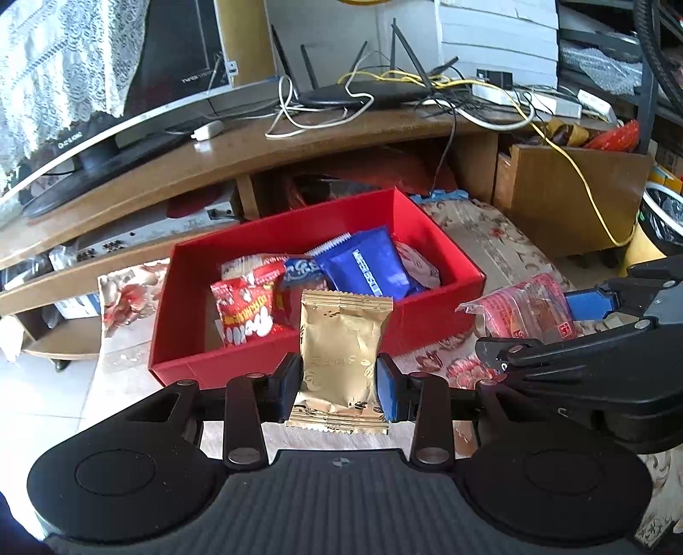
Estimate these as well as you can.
Please determine whether point (x=198, y=331) is closer to the camera than point (x=123, y=254). True or false?
True
Give me the depth of the clamped gold packet near (x=341, y=341). (in inches) Just the number.
6.0
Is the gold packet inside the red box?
No, the gold packet is held by the gripper in front of the red box.
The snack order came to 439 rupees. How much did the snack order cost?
The snack order cost 439 rupees.
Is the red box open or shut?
The red box is open.
Next: depth of point (x=478, y=205) minus depth of the red box near (x=440, y=240). (in inches) Just the number.
5.2
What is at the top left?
It is a monitor with a dark, reflective screen.
